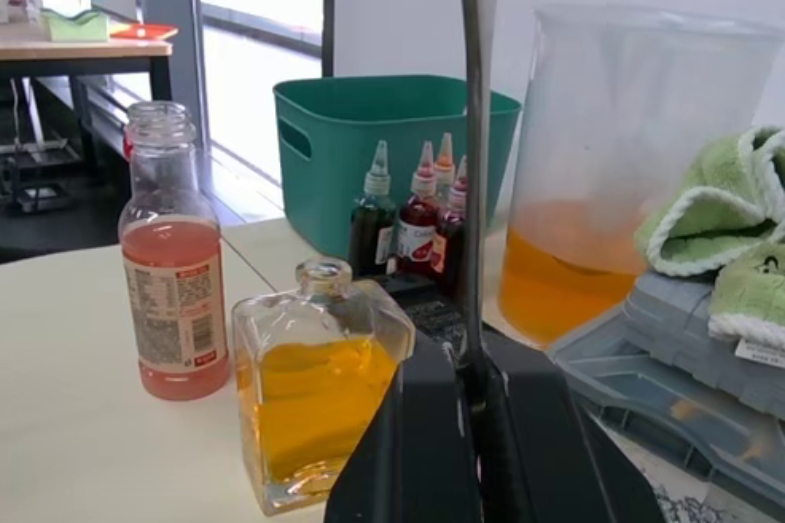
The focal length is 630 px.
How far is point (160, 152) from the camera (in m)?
0.368
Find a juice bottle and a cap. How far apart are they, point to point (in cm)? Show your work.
Juice bottle: at (167, 220), depth ≈ 38.1 cm
Cap: at (376, 180), depth ≈ 53.1 cm
Difference in the image plane ≈ 13.3 cm
Depth difference = 53.1 − 38.1 = 15.0 cm
Total distance = √(difference in the image plane² + depth difference²) = √(13.3² + 15.0²) = 20.0 cm
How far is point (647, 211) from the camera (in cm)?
46.5
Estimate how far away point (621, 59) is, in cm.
42.2
